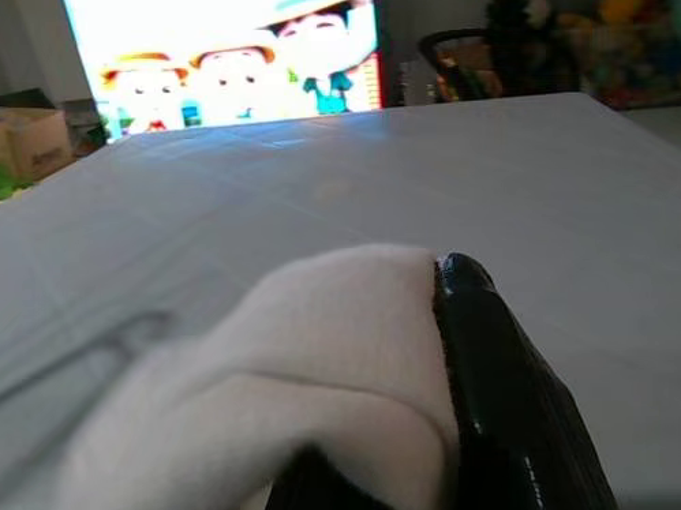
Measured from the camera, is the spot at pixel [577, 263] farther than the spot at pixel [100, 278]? nope
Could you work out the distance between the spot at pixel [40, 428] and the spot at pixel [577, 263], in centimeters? 30.3 cm
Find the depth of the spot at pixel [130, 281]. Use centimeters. 38.3 cm
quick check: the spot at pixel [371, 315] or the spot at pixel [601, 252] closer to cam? the spot at pixel [371, 315]
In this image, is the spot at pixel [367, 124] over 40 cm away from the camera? yep
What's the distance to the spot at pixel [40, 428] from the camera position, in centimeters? 25.6 cm
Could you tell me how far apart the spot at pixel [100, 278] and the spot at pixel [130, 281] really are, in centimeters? 2.5 cm
